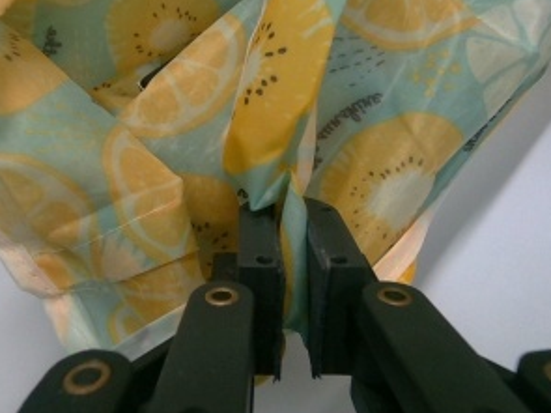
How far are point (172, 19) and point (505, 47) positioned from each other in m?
0.086

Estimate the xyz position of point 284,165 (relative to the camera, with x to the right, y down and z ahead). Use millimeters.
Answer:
(2, -9, 91)

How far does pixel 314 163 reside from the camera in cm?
10.0

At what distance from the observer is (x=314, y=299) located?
81 mm

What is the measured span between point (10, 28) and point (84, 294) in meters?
0.062

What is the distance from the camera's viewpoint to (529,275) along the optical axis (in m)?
0.140

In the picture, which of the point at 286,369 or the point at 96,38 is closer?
the point at 96,38

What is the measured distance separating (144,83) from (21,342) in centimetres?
10.3

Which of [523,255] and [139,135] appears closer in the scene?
[139,135]

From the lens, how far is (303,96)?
0.272ft

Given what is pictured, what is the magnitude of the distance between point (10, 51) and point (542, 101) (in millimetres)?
199

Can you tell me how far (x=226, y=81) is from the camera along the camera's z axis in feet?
0.313

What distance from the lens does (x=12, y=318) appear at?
143 millimetres

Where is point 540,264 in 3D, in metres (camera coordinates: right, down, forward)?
(0.088, 0.019, 0.142)

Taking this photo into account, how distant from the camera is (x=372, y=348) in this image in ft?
0.210

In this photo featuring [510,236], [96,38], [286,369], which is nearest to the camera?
[96,38]

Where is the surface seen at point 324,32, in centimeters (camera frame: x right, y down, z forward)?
(0.9, -3.4, 8.0)

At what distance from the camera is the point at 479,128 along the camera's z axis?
4.02 inches

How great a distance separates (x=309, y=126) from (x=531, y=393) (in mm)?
59

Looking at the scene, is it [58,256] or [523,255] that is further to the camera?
[523,255]

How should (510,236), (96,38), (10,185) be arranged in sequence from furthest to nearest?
(510,236), (96,38), (10,185)

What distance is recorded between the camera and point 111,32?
10.3cm
